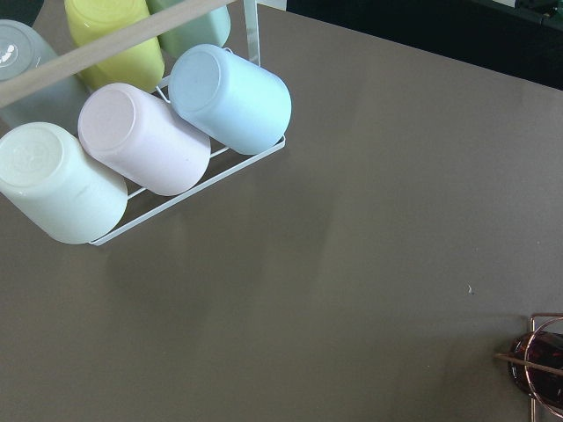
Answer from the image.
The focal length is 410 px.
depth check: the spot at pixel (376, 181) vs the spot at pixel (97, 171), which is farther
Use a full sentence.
Between the spot at pixel (376, 181) and the spot at pixel (97, 171), the one lying at greater depth is the spot at pixel (376, 181).
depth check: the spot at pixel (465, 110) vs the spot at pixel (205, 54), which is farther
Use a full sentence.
Between the spot at pixel (465, 110) and the spot at pixel (205, 54), the one lying at greater depth is the spot at pixel (465, 110).
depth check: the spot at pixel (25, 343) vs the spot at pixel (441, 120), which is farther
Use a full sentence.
Between the spot at pixel (25, 343) and the spot at pixel (441, 120), the one lying at greater depth is the spot at pixel (441, 120).
